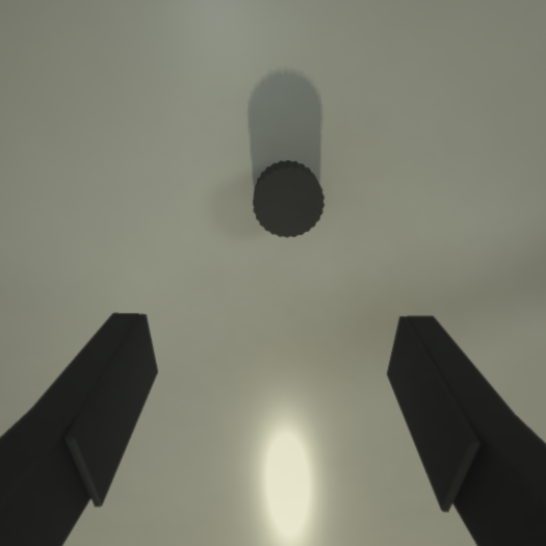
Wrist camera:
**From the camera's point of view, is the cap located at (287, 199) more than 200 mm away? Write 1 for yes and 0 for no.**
0

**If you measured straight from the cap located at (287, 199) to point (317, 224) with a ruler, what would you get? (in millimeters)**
33 mm.

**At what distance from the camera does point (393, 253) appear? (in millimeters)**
195 mm.

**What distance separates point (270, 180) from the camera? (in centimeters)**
15.5 cm.

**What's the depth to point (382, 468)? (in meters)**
0.296 m.

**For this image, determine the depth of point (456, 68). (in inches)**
5.9 in.

